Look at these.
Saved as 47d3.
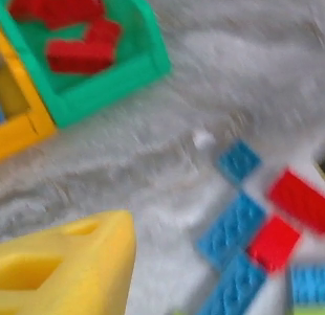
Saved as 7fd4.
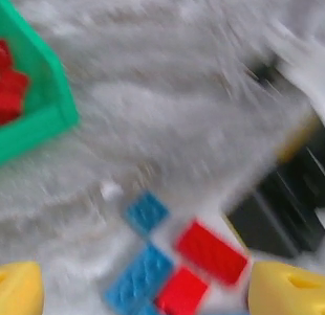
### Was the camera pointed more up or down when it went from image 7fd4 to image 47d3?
down

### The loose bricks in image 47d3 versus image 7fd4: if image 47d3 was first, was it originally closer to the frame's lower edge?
no

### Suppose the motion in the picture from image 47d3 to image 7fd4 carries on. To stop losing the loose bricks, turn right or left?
left

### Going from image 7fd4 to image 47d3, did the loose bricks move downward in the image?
no

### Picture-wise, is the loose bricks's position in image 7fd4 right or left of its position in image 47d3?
left

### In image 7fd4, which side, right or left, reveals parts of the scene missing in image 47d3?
right

